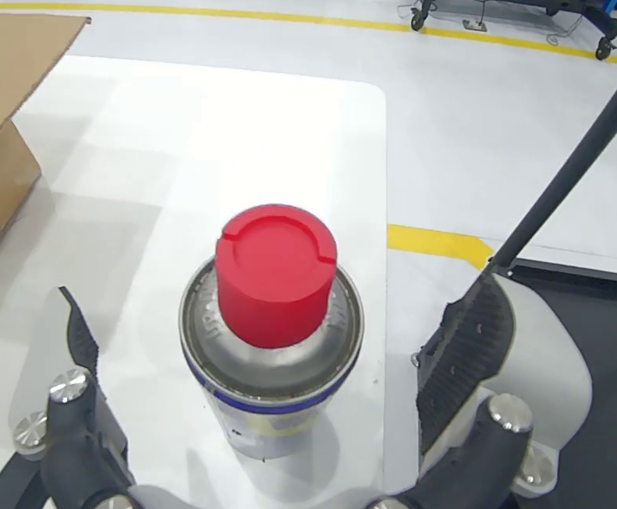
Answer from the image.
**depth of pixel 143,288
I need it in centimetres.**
29.7 cm or so.

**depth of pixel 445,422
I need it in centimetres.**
8.3 cm, roughly.

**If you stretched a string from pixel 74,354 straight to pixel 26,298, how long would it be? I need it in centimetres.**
About 26.5 cm, straight-line.

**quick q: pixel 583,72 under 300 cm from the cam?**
Yes.

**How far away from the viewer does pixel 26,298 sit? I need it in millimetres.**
Approximately 282 mm.

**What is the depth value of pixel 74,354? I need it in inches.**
It's about 3.3 in away.

